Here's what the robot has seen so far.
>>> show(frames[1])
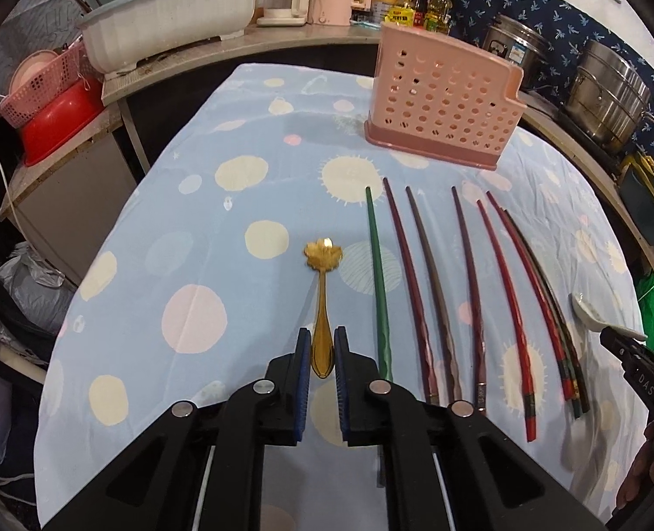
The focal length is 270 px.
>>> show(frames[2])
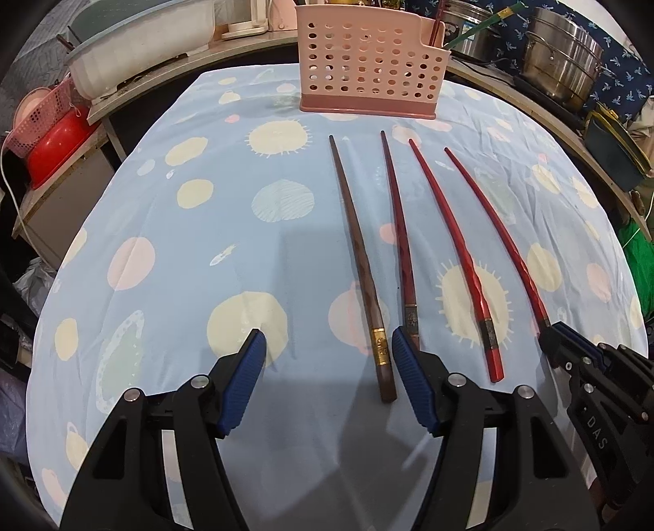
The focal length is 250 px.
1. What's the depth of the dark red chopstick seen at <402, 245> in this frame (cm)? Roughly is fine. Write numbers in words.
Sixteen centimetres
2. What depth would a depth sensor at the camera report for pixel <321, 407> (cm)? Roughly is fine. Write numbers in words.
Eleven centimetres
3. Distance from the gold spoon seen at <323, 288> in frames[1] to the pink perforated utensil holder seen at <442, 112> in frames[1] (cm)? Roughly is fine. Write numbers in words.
Twenty-four centimetres
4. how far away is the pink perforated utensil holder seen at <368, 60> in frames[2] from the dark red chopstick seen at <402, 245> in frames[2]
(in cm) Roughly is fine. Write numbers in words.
Twenty-three centimetres
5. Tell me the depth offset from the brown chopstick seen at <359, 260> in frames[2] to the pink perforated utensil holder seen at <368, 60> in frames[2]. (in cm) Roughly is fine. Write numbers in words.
Six centimetres
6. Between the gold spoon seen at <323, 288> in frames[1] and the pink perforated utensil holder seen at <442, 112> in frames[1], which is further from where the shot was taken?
The pink perforated utensil holder
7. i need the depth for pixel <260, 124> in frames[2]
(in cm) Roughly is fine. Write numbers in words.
Twenty-five centimetres
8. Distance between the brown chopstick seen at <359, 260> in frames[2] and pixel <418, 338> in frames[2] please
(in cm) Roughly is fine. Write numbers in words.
Six centimetres
